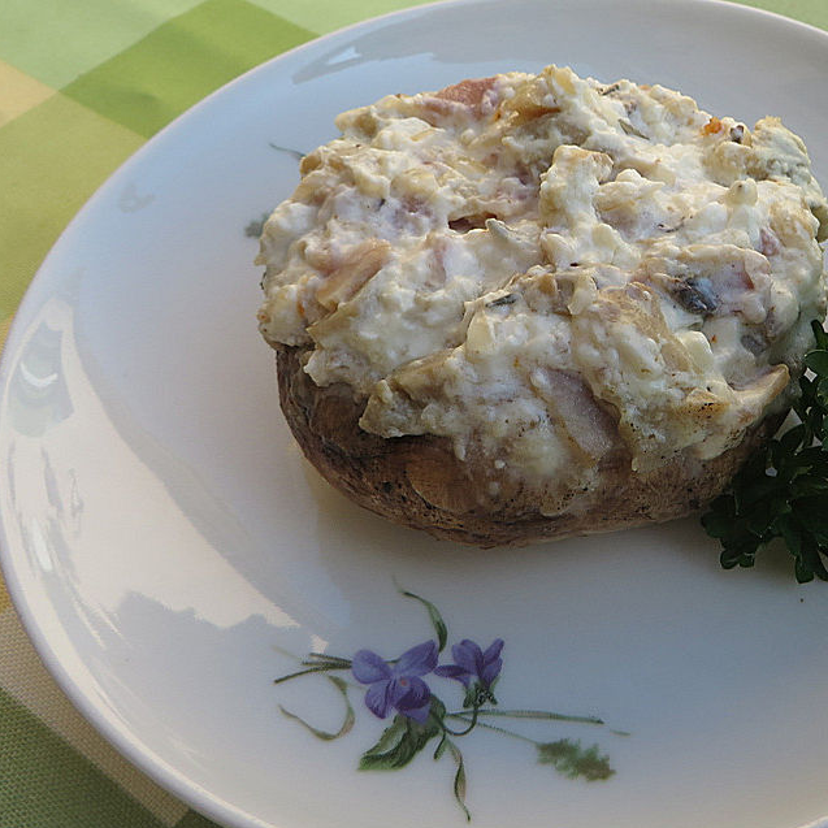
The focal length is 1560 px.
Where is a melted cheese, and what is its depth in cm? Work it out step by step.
Position in the image: (550, 273)
Endpoints: (258, 261), (823, 285)
Span in the image = √((823 - 258)² + (285 - 261)²) = 566 px
Real span ≈ 8.9 cm
Depth = focal length · real span / span in the image = 1560 · 8.9 / 566 = 24.5 cm
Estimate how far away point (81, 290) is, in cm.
28.5
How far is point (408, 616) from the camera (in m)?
0.254
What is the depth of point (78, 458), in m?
0.262
